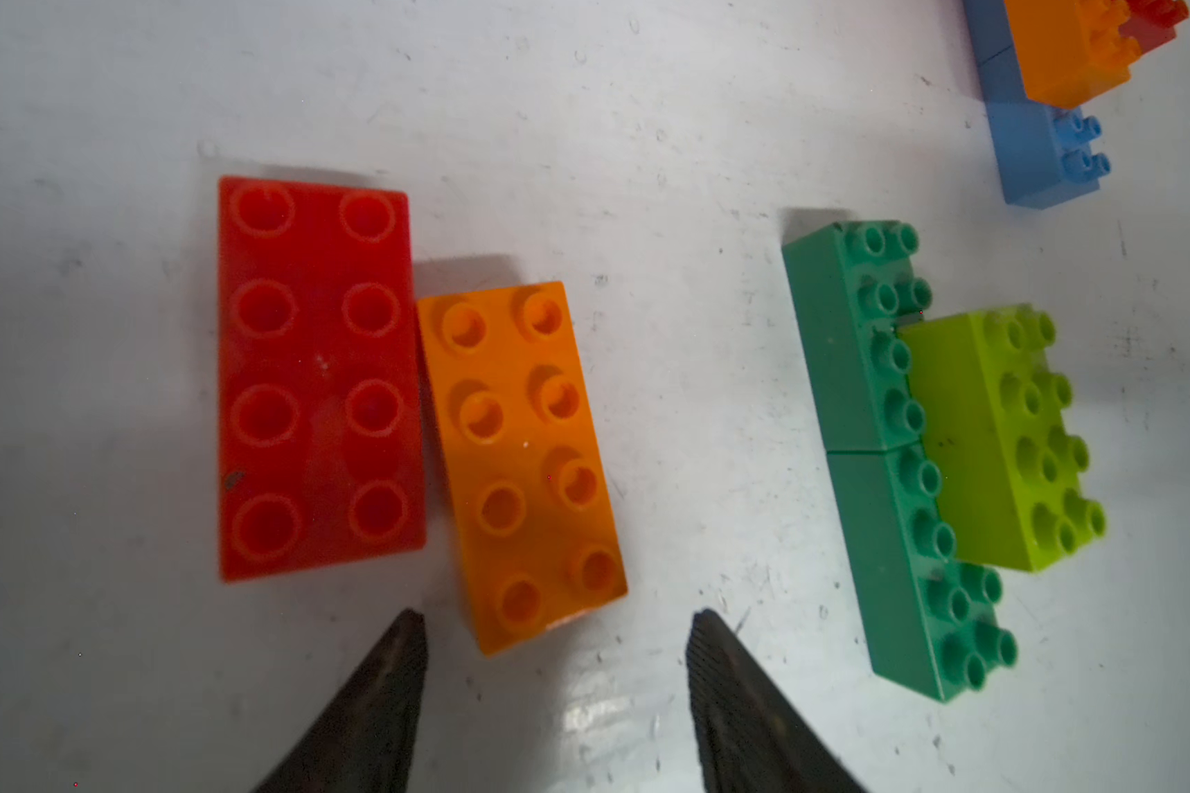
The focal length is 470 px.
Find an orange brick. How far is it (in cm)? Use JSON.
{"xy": [521, 465], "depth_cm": 9.1}
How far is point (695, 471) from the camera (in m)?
0.130
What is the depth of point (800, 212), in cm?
16.0
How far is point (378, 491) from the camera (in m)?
0.080
